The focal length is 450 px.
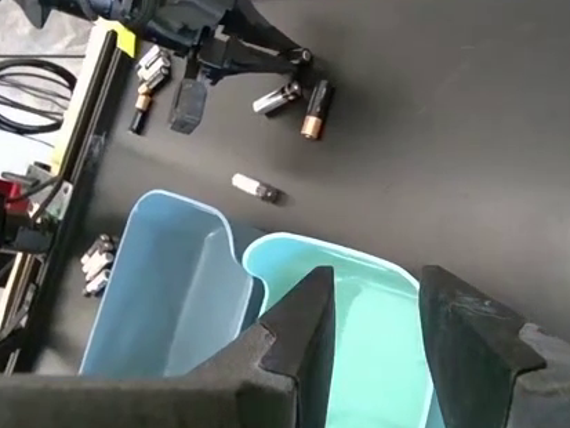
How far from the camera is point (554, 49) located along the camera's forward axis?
26.4cm

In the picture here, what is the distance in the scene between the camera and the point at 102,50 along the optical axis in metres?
0.70

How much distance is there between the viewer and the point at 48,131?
145.6cm

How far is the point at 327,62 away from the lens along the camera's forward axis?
39.6 centimetres

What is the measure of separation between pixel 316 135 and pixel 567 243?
0.697 feet

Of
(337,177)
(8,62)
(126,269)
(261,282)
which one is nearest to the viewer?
(261,282)

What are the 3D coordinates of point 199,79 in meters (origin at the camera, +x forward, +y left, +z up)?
(0.388, 0.071, 0.114)

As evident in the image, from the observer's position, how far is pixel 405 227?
12.20 inches

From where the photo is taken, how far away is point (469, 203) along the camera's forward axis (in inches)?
11.06

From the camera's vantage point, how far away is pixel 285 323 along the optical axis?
0.07 m

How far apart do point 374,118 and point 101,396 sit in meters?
0.34

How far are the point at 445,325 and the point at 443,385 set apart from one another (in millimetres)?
12

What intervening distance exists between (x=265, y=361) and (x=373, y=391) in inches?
10.32

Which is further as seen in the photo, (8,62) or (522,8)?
(8,62)

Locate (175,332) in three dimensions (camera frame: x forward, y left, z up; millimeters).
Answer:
(443, 103, -113)

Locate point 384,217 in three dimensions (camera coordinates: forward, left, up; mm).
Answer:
(323, -73, -3)

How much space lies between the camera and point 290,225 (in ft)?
1.26

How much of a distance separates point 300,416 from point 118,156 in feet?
2.02

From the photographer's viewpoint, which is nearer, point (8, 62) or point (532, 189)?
point (532, 189)

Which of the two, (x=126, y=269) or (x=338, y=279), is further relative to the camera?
(x=126, y=269)

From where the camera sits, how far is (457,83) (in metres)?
0.30

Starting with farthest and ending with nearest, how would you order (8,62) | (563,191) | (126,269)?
(8,62), (126,269), (563,191)

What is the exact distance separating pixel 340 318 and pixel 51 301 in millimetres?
504
